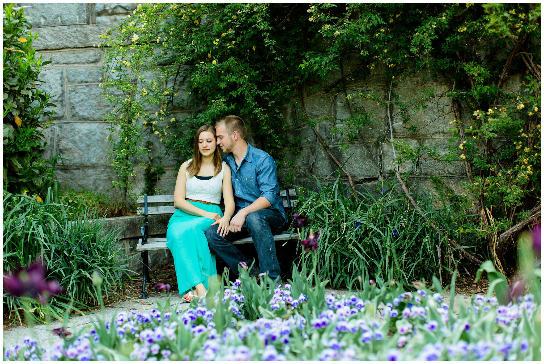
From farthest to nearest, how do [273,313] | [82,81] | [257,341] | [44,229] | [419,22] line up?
[82,81]
[419,22]
[44,229]
[273,313]
[257,341]

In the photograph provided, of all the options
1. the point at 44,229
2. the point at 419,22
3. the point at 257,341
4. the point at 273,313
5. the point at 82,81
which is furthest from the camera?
the point at 82,81

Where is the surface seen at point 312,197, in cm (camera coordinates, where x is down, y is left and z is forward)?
(13, -34, 330)

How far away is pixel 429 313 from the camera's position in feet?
5.03

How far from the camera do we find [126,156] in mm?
3785

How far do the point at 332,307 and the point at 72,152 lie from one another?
129 inches

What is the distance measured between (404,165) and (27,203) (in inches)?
117

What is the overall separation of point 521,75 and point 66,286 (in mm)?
3703

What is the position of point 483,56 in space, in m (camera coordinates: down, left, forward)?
(-1.02, -1.72, 3.22)

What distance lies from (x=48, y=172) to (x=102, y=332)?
7.89 ft

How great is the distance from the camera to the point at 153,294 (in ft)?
10.4

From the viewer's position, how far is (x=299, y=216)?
9.89 feet

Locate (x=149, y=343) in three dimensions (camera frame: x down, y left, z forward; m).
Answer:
(0.60, 0.46, 1.48)

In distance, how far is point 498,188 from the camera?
288 centimetres

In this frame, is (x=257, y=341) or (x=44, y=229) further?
(x=44, y=229)

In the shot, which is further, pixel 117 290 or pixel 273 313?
pixel 117 290

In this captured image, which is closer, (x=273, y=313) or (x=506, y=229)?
(x=273, y=313)

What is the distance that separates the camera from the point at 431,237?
2.95 meters

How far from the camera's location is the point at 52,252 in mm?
2529

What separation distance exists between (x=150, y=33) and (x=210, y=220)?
183cm

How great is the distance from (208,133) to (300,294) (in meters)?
1.77

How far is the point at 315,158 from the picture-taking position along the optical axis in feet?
12.5

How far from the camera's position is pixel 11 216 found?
268cm
